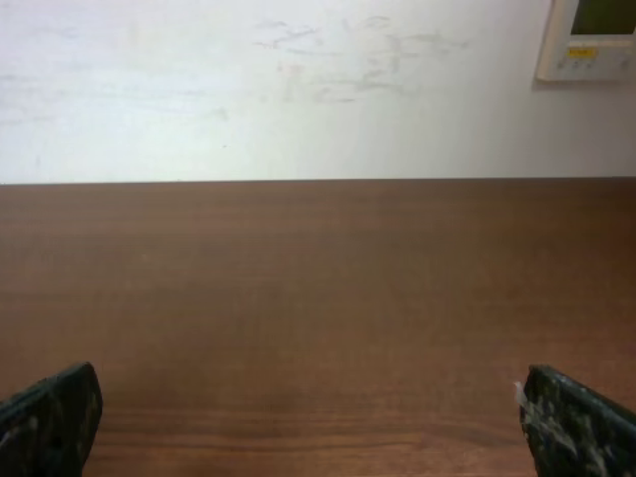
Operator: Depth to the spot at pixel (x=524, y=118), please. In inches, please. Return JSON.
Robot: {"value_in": 23.8}
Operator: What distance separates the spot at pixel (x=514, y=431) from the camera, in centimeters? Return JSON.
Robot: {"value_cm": 27.7}
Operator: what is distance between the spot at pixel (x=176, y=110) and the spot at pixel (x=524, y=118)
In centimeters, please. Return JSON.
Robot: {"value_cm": 47.9}
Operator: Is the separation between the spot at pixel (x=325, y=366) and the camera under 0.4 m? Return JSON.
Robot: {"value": true}
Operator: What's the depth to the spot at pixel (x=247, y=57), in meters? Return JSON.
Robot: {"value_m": 0.544}
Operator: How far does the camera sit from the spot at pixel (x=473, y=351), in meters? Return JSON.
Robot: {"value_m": 0.338}
